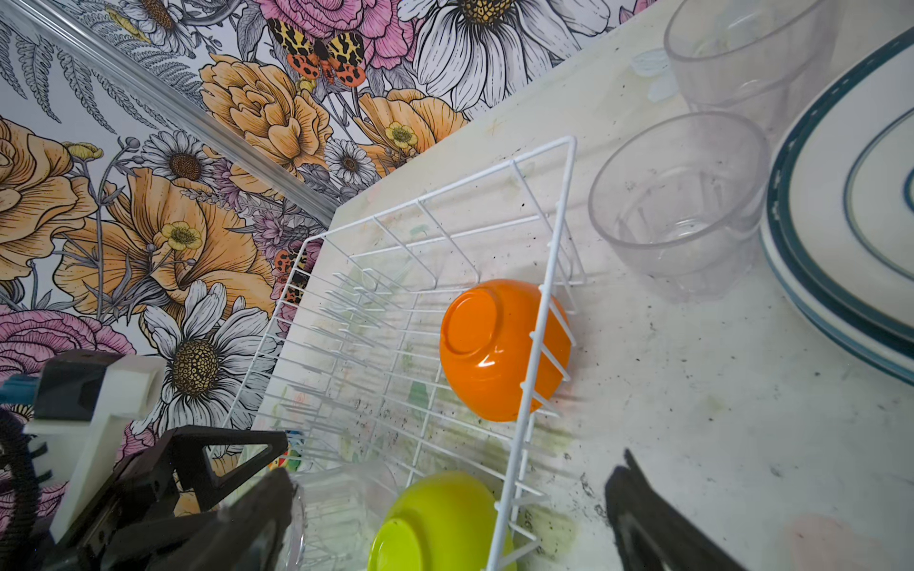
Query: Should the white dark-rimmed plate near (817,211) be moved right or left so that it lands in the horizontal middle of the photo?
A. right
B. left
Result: B. left
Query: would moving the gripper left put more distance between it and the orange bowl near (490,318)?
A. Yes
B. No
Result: A. Yes
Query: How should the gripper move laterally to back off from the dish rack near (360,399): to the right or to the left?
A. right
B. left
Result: A. right
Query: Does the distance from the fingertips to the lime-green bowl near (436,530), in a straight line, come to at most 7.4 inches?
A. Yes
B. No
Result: A. Yes
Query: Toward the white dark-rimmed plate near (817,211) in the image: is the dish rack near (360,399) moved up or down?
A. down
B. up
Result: B. up
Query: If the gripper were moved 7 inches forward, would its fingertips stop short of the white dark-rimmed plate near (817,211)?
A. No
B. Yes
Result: A. No
